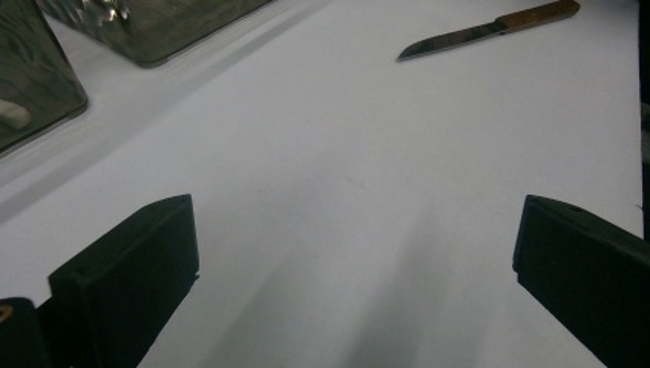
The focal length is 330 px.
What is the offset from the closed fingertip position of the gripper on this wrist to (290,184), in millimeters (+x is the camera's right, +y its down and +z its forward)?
(-26, -7, 42)

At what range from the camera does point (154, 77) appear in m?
0.189

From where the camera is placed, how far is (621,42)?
28.0 cm

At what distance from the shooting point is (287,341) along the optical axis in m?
0.116

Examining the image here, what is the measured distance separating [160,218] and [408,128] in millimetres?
148

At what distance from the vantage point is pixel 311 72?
0.681 ft

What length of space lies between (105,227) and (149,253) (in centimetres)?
8.6

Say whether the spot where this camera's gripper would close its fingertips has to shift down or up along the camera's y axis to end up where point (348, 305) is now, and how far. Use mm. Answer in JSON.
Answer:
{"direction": "down", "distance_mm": 39}

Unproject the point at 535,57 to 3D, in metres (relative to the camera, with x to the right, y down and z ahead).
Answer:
(0.159, -0.096, 0.250)

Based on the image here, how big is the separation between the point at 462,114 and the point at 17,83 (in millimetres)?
219

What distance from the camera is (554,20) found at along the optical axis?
0.951 feet

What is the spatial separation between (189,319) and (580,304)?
11.4cm

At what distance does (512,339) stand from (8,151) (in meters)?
0.226

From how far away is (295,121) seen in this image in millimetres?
181

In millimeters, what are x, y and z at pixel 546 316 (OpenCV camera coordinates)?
(88, 53, 131)

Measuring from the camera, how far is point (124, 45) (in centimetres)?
18.5

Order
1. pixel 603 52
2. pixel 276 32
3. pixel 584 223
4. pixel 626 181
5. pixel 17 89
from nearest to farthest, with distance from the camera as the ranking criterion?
pixel 584 223
pixel 17 89
pixel 626 181
pixel 276 32
pixel 603 52

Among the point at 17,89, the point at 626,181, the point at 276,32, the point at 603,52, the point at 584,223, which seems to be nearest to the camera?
the point at 584,223

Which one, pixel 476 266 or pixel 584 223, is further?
pixel 476 266

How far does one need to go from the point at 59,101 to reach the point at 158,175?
0.198 ft

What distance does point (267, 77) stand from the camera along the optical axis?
20.0 cm

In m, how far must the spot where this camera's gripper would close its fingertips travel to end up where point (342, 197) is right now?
0.042

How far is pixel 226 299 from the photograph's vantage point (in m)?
0.122

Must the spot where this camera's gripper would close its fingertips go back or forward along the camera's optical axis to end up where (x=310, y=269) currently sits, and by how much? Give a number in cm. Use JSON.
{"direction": "forward", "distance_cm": 1.9}

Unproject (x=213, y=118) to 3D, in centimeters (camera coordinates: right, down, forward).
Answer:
(-5.9, -3.5, 17.5)

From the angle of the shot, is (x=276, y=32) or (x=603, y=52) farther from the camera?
(x=603, y=52)

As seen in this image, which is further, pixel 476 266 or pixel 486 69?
pixel 486 69
